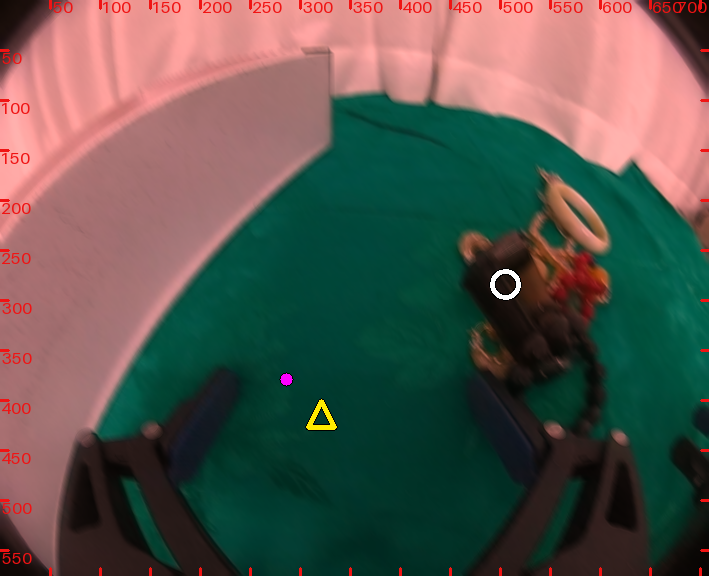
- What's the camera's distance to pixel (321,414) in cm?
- approximately 10.2 cm
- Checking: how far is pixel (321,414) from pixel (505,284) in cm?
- approximately 9.5 cm
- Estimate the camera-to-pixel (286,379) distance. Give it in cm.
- approximately 11.1 cm
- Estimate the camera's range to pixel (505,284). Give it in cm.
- approximately 10.4 cm
